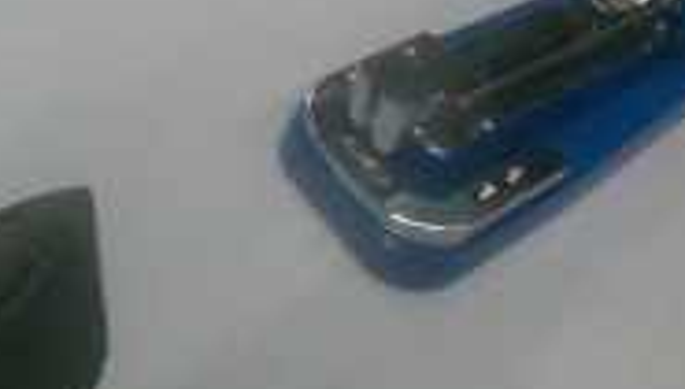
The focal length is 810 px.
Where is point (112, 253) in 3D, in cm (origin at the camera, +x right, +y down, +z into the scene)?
(-5.1, 1.3, 18.1)

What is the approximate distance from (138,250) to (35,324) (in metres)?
0.105

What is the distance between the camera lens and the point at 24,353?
0.076m

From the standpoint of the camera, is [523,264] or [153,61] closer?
[523,264]

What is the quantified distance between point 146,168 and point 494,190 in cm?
8.3

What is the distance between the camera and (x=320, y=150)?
0.186 metres

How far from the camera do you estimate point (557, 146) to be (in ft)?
0.650

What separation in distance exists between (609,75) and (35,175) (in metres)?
0.144

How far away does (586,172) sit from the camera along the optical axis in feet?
0.652

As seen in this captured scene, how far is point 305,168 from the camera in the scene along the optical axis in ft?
0.629

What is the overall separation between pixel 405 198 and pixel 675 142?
0.089 m

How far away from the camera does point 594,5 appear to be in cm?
20.1

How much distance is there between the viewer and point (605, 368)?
0.177 m

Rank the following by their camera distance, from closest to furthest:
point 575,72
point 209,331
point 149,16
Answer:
point 209,331
point 575,72
point 149,16

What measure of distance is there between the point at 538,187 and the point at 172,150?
8.9cm

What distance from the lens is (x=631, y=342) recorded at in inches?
7.15

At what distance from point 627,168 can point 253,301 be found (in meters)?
0.105

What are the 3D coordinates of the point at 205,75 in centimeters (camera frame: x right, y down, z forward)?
(-3.7, -3.2, 21.5)

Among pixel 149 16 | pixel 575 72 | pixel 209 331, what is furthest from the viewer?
pixel 149 16

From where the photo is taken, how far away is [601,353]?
179mm

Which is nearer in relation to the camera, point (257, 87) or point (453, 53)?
point (453, 53)

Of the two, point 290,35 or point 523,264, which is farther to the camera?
point 290,35

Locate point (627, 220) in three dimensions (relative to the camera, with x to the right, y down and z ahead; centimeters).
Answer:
(7.2, 0.6, 20.2)
